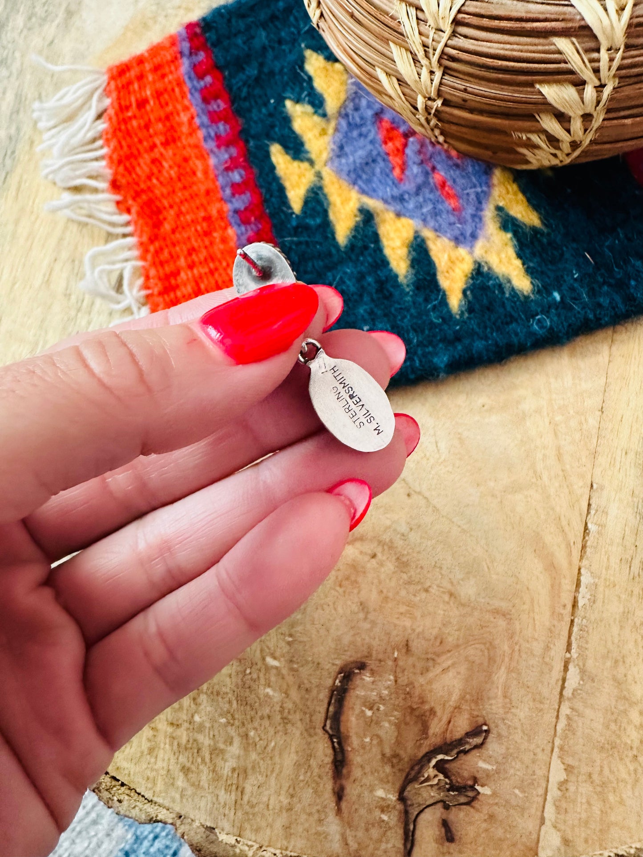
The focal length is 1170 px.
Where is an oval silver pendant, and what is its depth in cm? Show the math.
Position in the image: (349, 401)
Endpoints: (304, 343), (384, 446)
Size in pixels = √((384 - 304)² + (446 - 343)²) = 130 px
Actual size ≈ 2.2 cm
Depth = focal length × actual size / size in pixels = 1170 × 2.2 / 130 = 19.8 cm
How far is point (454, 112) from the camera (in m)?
0.205
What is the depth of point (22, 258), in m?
0.244
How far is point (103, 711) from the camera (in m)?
0.191
